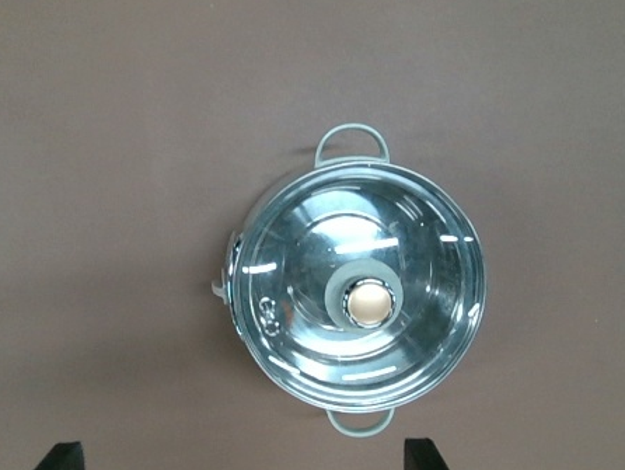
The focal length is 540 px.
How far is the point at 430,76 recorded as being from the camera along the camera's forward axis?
2.067 ft

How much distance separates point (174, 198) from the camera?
61.8cm

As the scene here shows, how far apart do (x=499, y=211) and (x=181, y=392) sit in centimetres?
43.3

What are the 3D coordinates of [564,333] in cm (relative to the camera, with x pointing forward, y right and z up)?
(66.6, 30.2, -11.9)

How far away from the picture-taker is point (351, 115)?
0.627m

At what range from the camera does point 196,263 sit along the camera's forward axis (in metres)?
0.626

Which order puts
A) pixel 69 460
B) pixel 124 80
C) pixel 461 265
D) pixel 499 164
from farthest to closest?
pixel 499 164 → pixel 124 80 → pixel 461 265 → pixel 69 460

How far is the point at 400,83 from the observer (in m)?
0.628

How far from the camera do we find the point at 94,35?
59.8 cm

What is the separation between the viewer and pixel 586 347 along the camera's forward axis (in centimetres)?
66.9

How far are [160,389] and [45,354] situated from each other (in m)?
0.142

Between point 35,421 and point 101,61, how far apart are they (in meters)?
0.431

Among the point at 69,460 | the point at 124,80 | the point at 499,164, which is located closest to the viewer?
the point at 69,460

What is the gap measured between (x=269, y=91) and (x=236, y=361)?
31.5 cm

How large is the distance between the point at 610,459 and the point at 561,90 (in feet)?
1.491

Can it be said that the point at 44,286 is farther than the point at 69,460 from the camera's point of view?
Yes

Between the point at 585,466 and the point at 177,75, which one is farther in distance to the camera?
the point at 585,466

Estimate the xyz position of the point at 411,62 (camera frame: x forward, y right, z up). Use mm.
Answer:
(627, 111, 195)

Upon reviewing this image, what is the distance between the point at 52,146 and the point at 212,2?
243mm

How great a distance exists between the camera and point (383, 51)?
0.624 metres

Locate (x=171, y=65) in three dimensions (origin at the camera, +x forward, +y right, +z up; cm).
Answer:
(60.7, -15.9, 19.1)

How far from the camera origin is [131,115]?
1.993ft

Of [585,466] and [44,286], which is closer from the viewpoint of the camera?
[44,286]
